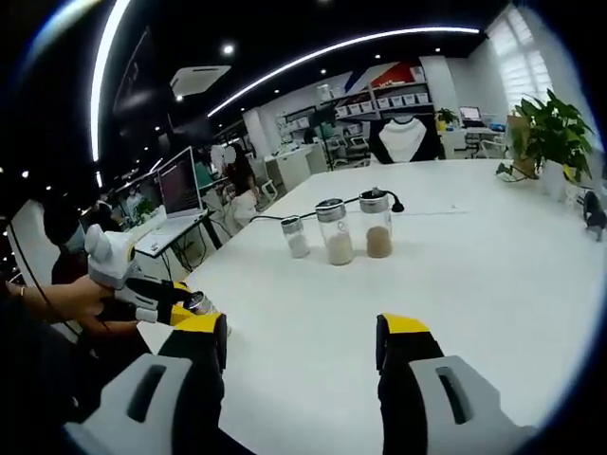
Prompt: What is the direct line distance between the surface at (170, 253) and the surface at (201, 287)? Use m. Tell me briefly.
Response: That's roughly 1.64 m.

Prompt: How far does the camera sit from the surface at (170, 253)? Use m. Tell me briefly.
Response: Depth: 1.70 m.

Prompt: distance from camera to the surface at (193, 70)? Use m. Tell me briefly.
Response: Its depth is about 1.81 m.

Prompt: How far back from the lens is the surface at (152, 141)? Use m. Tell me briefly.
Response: Approximately 3.63 m.

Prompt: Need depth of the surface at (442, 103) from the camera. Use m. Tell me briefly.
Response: Maybe 2.95 m.

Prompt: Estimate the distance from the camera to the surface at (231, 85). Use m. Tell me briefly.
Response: The depth is 3.47 m.

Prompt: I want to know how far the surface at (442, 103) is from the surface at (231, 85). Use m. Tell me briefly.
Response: Best guess: 4.74 m.

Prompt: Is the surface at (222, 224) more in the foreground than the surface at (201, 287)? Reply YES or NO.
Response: NO

